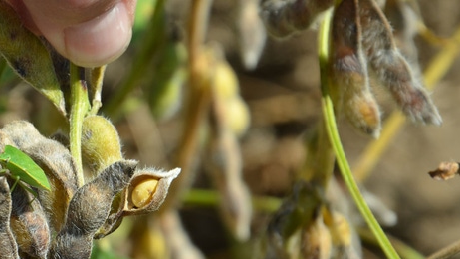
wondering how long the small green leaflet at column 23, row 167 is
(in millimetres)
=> 15 millimetres, roughly.
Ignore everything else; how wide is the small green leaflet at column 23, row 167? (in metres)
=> Something like 0.006 metres.
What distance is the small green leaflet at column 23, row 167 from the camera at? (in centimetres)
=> The depth is 35.0 centimetres.
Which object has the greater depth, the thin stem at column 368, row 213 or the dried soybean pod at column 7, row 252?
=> The thin stem is further.
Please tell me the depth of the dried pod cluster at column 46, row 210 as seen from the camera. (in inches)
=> Estimated at 14.8 inches.
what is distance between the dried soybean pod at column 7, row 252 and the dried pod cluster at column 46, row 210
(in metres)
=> 0.021 metres
